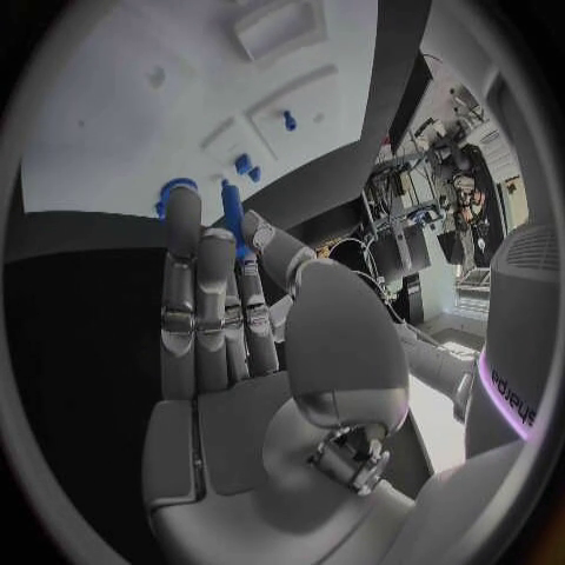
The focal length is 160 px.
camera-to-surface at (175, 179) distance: 19 centimetres
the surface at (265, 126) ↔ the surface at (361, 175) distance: 39 centimetres
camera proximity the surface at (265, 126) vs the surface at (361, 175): the surface at (265, 126)
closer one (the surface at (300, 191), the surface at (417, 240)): the surface at (300, 191)
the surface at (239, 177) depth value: 26 centimetres
